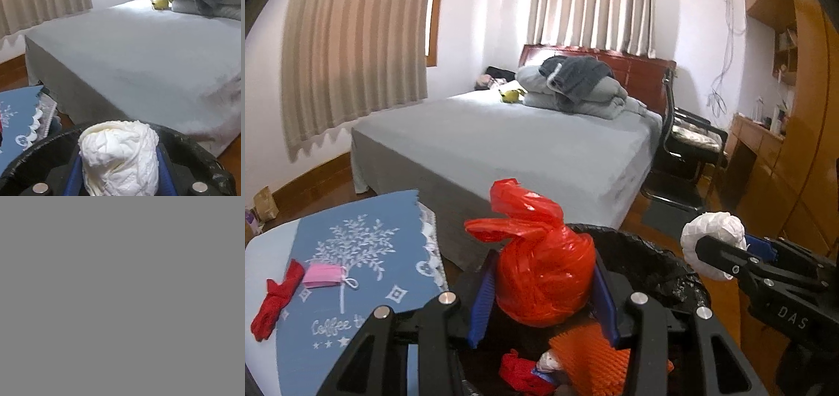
Query: Which is farther out, the grey bed seen at (169, 56) or the crumpled white paper wad seen at (120, 166)?
Result: the grey bed
Query: For this image, determine the depth of the spot at pixel (18, 153).
Result: 35.3 centimeters
Query: Camera-to-spot at pixel (221, 102) range?
Result: 58.1 centimeters
